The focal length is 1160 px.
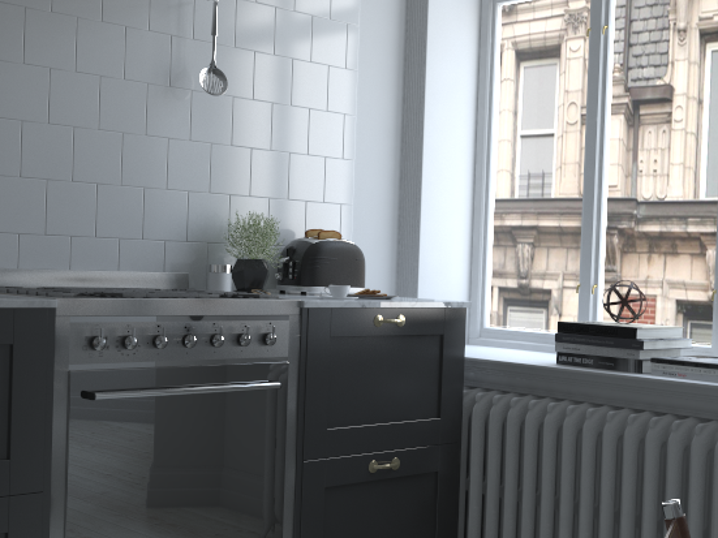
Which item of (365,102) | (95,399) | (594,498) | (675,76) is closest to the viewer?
(95,399)

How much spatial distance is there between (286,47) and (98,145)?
2.73ft

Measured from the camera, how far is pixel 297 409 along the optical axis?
3413 mm

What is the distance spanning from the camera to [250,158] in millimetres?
4031

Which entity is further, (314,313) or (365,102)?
(365,102)

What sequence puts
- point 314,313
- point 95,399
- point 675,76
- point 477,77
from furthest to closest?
1. point 477,77
2. point 675,76
3. point 314,313
4. point 95,399

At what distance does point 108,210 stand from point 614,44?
1913 mm

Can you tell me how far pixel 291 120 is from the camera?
414 cm

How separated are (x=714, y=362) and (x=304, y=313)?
1242mm

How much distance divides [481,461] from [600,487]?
1.49 feet

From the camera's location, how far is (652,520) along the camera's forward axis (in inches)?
132

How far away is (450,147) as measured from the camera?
4.56 meters

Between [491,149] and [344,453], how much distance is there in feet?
5.34

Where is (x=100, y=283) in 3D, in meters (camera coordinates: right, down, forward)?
(-0.80, 0.05, 3.64)

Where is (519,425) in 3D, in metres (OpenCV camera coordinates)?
(0.53, 0.51, 3.77)

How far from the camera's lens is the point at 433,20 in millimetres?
4483

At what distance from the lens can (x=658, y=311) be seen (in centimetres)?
404

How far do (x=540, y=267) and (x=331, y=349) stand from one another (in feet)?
4.12

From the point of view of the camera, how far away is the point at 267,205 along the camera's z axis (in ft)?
13.4

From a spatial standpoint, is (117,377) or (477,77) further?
(477,77)

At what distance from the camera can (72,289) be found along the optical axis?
128 inches

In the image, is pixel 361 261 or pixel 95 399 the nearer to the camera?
pixel 95 399

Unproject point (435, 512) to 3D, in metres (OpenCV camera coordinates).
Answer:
(0.26, 0.81, 3.81)
